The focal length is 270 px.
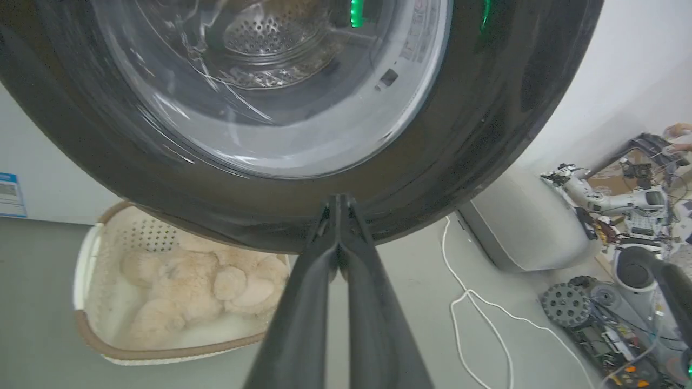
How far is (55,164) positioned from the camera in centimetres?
34.8

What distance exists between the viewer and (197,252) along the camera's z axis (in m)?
0.44

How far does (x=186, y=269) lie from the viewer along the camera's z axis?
432 millimetres

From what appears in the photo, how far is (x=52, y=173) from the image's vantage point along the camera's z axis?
356 millimetres

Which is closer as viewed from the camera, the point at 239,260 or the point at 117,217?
the point at 117,217

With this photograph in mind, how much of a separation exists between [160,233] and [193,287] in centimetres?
11.4

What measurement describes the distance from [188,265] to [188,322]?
3.52 inches

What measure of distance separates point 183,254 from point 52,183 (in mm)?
212

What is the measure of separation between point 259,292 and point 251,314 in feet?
0.13

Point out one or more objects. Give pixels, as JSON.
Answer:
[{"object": "black-rimmed round glass door", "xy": [486, 135]}]

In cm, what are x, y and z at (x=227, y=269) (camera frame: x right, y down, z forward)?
(-19.6, 13.8, 44.2)

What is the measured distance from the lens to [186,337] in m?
0.40

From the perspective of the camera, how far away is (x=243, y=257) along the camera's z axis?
18.02 inches

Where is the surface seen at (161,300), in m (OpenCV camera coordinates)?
(-0.295, 0.182, 0.418)

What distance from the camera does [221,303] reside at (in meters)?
0.42

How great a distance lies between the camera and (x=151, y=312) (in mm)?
403
